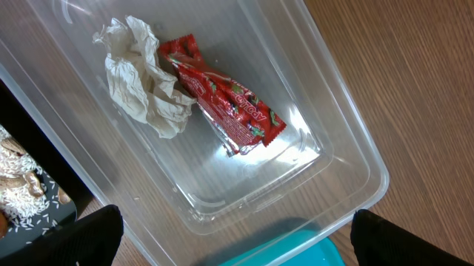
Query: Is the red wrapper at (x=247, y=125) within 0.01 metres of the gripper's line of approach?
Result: no
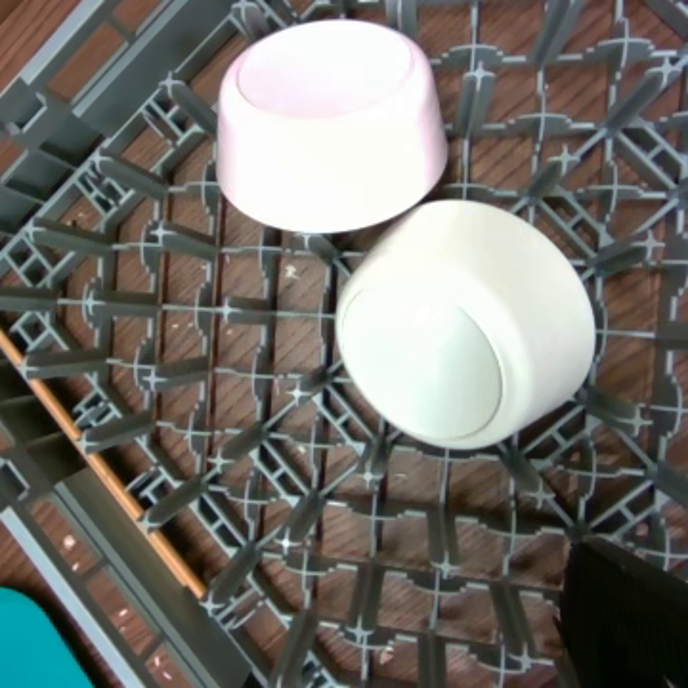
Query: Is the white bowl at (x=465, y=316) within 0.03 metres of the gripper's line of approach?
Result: no
